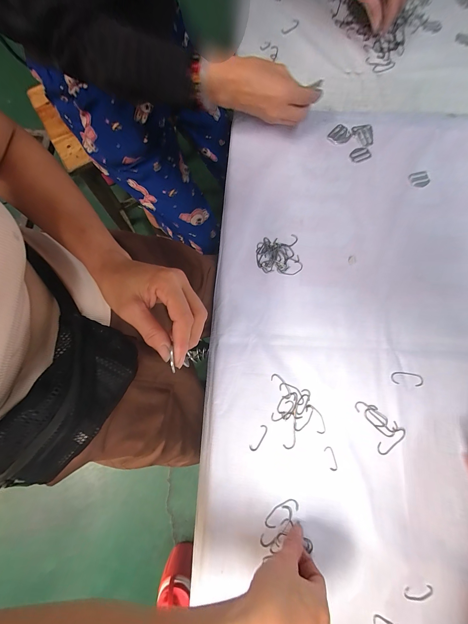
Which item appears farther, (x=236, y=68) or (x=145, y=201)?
(x=145, y=201)

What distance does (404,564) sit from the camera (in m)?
0.29

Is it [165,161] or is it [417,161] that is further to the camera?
[165,161]

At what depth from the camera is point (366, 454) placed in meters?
0.32

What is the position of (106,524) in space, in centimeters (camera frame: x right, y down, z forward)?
(-53.2, 88.8, 103.1)

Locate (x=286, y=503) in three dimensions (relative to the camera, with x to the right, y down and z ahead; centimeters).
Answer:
(6.5, 23.7, 30.5)

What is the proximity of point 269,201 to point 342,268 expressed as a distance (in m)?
0.15

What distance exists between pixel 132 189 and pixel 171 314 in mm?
513

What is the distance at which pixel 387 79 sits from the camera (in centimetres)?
41.3

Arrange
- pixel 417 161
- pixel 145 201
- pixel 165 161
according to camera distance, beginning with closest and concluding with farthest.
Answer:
1. pixel 417 161
2. pixel 165 161
3. pixel 145 201

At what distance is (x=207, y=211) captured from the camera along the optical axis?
65.0 centimetres

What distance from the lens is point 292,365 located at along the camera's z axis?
0.34 meters

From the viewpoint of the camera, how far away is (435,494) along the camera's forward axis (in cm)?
29.9

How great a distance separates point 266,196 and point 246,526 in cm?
45.2

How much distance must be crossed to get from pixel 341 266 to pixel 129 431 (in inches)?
16.04

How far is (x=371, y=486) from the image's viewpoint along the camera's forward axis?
306 mm

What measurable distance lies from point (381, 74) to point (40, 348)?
0.65 m

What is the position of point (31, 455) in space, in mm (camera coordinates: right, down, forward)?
(-181, 128, 220)

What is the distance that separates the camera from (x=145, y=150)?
0.51 metres

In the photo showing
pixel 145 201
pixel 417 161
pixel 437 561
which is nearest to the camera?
pixel 437 561

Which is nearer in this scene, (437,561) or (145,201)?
(437,561)

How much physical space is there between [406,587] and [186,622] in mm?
261

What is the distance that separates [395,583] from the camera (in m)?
0.28
